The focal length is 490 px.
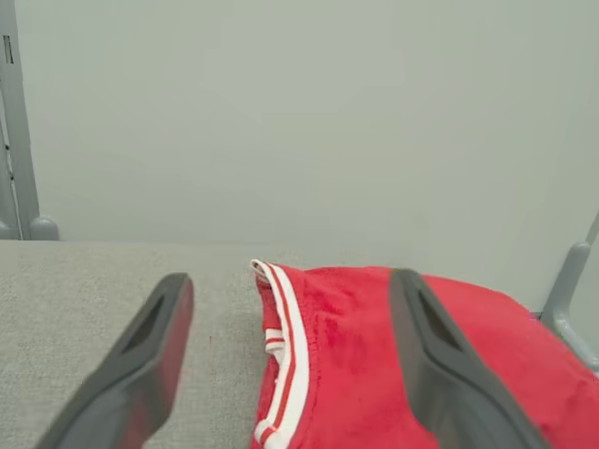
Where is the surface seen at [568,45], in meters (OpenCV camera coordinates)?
(0.404, -0.270, 0.775)

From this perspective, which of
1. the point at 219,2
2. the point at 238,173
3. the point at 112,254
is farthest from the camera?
the point at 238,173

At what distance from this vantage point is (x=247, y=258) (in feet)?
1.499

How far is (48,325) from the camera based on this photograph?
32.2 centimetres

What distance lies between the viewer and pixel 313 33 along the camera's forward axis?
2.328 ft

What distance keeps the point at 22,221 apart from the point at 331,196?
19.35 inches

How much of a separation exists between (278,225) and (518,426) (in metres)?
0.756

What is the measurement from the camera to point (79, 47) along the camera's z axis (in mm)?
664

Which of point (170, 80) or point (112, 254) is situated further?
point (170, 80)

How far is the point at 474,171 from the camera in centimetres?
83.9

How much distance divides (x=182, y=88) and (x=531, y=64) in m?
0.526

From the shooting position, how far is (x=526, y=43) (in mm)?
763

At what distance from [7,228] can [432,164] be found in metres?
0.682

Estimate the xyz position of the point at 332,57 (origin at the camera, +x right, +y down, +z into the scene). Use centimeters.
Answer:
(4.6, -24.1, 72.7)

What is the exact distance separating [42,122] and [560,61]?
2.555ft

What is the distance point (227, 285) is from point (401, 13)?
0.511 metres

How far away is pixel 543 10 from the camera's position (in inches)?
29.42

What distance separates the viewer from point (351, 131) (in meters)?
0.776

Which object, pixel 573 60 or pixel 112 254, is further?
pixel 573 60

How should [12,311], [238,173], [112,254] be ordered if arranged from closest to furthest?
[12,311] → [112,254] → [238,173]

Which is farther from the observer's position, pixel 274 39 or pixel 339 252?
pixel 339 252

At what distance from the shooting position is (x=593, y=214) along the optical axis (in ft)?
2.992

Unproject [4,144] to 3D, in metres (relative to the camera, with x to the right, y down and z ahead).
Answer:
(-0.430, -0.117, 0.696)
